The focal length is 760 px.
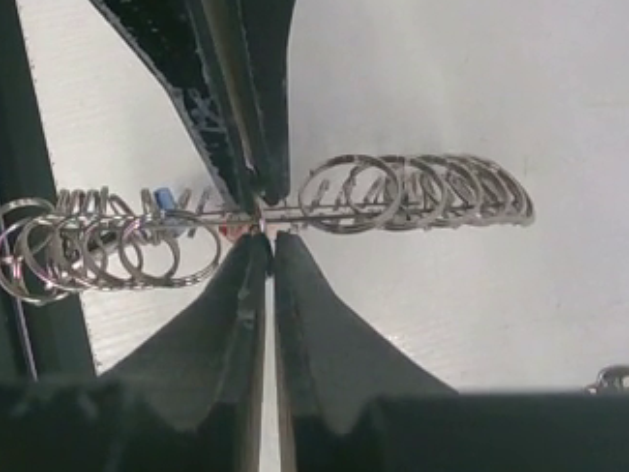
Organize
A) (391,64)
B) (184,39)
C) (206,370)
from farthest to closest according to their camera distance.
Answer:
1. (391,64)
2. (184,39)
3. (206,370)

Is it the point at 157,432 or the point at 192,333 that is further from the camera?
the point at 192,333

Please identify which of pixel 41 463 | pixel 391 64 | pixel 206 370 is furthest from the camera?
pixel 391 64

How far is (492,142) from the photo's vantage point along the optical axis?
36.5 centimetres

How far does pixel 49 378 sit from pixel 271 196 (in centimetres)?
26.7

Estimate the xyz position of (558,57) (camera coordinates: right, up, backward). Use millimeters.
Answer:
(117, 87, -363)

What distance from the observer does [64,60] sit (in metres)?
0.367

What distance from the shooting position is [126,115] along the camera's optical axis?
0.367 metres

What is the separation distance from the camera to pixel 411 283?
36.9 cm

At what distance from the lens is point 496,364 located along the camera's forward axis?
1.214 feet

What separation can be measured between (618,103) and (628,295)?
0.299 ft

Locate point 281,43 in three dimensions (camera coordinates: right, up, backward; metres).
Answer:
(-0.005, 0.032, -0.121)

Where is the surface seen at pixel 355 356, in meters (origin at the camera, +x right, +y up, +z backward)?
(0.005, -0.014, -0.089)

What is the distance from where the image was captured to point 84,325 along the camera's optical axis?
1.226 feet

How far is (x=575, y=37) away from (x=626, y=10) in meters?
0.027

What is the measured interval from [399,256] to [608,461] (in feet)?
1.103

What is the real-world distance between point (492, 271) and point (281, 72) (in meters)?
0.262

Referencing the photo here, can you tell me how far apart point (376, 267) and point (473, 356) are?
0.062 metres

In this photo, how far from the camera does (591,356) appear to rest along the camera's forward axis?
36.9cm

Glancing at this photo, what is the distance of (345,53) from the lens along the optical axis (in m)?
0.364

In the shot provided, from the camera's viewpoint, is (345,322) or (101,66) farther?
(101,66)

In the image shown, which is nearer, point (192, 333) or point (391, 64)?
point (192, 333)

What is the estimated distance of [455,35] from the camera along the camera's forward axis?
1.192 ft
